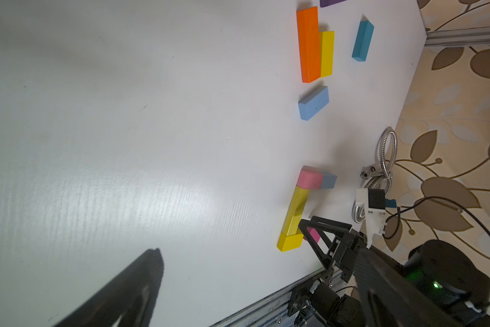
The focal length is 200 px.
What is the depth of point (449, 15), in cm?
56.0
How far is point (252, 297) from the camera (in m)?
0.374
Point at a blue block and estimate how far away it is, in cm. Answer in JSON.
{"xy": [316, 100], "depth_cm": 32.1}
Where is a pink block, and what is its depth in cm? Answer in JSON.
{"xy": [310, 179], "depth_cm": 37.1}
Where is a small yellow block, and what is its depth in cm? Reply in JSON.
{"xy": [326, 36], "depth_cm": 29.5}
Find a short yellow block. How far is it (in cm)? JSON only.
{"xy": [300, 195], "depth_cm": 36.7}
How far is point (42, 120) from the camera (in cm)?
14.4
